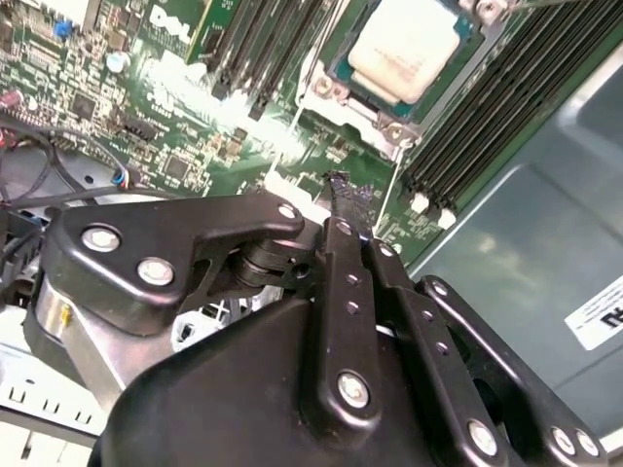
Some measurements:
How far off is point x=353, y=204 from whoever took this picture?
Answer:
150 mm
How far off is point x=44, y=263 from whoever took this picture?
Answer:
68 mm
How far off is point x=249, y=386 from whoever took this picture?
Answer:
62 mm
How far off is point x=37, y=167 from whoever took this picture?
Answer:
225 mm
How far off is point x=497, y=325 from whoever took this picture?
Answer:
177 mm
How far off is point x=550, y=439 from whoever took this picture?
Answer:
80 mm
